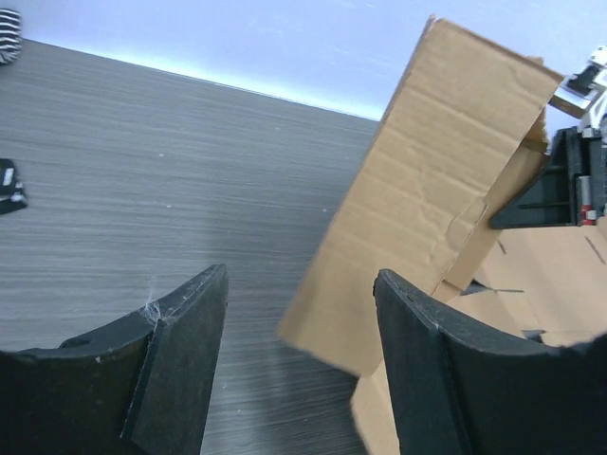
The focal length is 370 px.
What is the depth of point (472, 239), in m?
0.424
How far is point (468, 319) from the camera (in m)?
0.092
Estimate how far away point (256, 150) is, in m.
0.481
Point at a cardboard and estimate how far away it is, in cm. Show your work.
Position in the image: (469, 99)
Endpoints: (348, 370), (505, 49)
Size in pixels = sqrt((505 - 348)^2 + (370 - 49)^2) = 357 px
Physical size ≈ 16.7 cm
Depth = focal length * physical size / size in pixels = 370 * 16.7 / 357 = 17.3 cm
